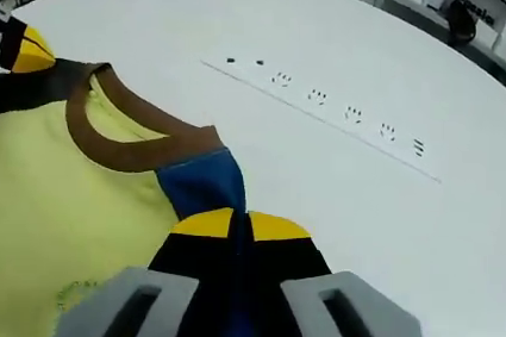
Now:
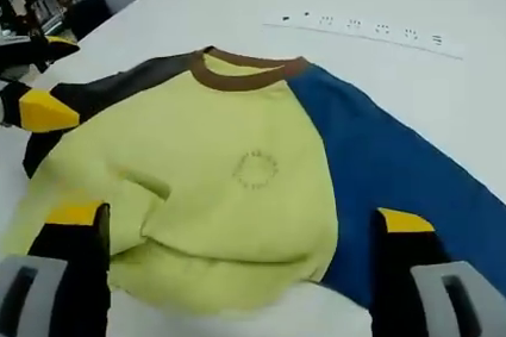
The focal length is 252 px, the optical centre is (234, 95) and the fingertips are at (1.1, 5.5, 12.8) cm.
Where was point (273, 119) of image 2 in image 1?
[126, 234]
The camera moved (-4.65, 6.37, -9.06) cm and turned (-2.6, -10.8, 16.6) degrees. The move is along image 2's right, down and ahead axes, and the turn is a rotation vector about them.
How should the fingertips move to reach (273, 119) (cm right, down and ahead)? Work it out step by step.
Same point in image 1: (126, 234)
Lens distortion: too large to triangulate
Depth ~ 21.9 cm
Right of the camera = (x - centre x) * depth / focal length = (273 - 234) * 21.9 / 252 = 3.4 cm
Down from the camera = (y - centre y) * depth / focal length = (119 - 95) * 21.9 / 252 = 2.1 cm
From the fingertips = (right, down, depth) - fingertips = (3.4, 2.1, 21.9) - (1.1, 5.5, 12.8) = (2.3, -3.4, 9.1) cm
If I closed now, would that point be between the fingertips? no
